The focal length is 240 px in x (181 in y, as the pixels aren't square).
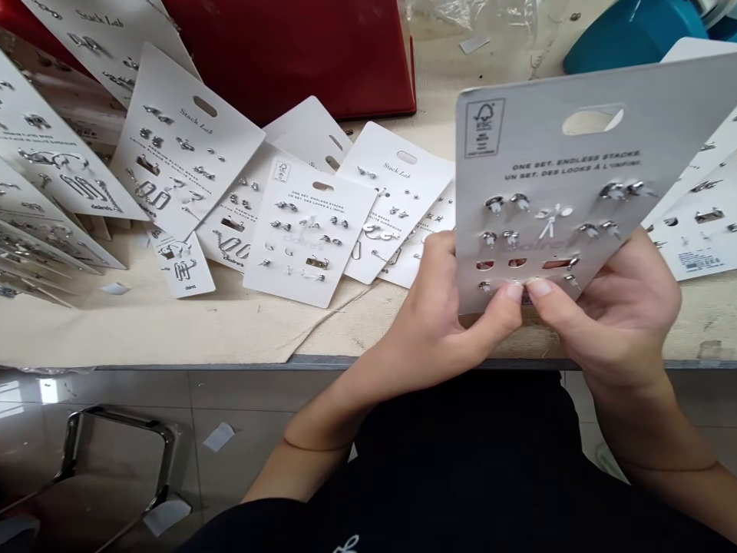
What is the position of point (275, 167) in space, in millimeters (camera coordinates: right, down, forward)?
(-59, -96, 176)

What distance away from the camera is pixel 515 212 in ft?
0.260

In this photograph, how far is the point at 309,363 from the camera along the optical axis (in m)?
0.236

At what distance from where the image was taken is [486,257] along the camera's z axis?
101 millimetres

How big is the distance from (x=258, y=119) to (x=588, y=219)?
0.741 ft

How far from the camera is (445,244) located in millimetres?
99

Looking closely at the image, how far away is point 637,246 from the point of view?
8.3 cm

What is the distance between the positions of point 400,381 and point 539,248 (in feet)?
0.380

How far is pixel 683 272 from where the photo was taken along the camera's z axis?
129 millimetres

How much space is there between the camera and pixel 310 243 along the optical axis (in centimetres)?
19.5

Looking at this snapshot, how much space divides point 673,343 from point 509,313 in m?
0.184

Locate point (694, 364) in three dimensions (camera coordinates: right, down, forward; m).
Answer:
(0.258, 0.094, 0.145)

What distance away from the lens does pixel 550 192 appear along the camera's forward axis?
0.232 ft

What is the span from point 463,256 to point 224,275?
22.4 cm

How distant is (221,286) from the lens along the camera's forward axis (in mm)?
252

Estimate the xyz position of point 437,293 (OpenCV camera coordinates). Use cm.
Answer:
(3.2, 1.0, 10.6)

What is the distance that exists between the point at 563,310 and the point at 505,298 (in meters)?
0.026
